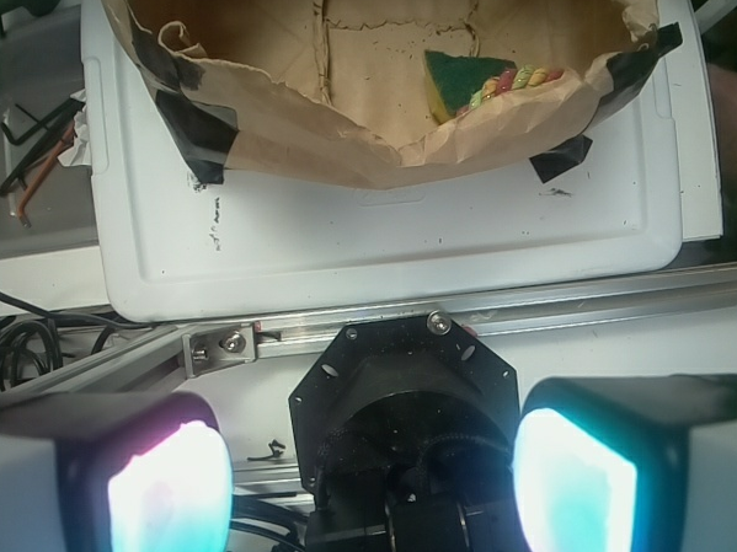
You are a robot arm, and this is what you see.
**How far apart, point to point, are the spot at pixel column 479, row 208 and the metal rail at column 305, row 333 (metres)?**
0.149 m

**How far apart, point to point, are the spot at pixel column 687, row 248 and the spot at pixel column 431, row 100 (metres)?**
0.215 m

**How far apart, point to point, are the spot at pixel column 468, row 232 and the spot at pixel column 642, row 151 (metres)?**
0.141 m

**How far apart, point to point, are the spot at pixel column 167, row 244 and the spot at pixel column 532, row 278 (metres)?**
0.255 m

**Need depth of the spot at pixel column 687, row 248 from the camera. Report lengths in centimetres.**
28.7 cm

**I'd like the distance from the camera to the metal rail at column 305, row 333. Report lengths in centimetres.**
28.8 cm

